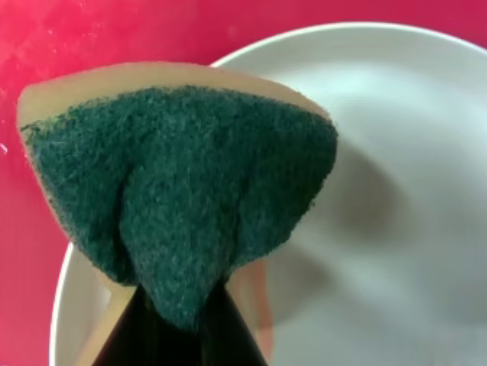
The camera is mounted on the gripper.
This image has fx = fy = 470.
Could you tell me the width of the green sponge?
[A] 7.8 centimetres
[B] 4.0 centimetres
B
